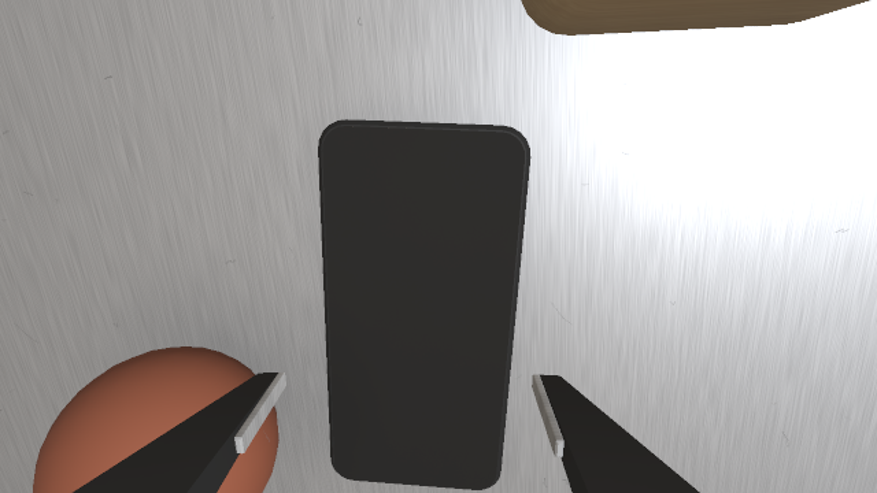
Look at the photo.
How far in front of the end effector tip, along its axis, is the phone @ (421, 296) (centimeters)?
3.9
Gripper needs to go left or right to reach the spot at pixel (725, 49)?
right
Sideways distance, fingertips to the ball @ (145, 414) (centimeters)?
7.3 to the left
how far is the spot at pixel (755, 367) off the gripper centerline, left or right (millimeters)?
124 to the right
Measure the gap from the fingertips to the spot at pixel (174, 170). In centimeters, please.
11.1
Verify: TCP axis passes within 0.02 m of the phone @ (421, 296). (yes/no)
Yes.
